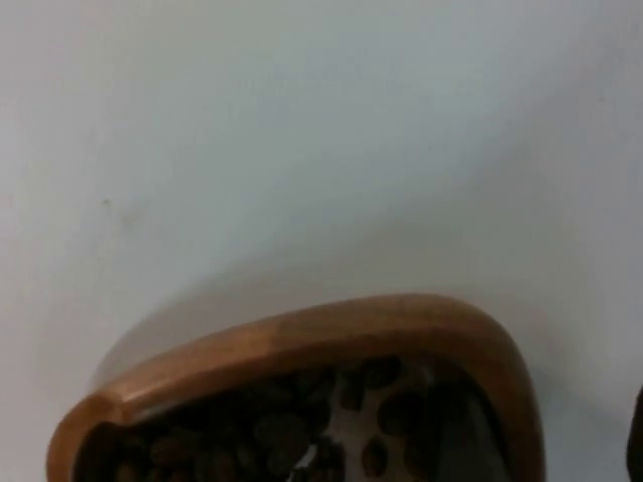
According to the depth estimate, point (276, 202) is 134 millimeters from the camera.
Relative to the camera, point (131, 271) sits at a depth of 136 millimeters.
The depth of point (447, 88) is 131 millimeters.
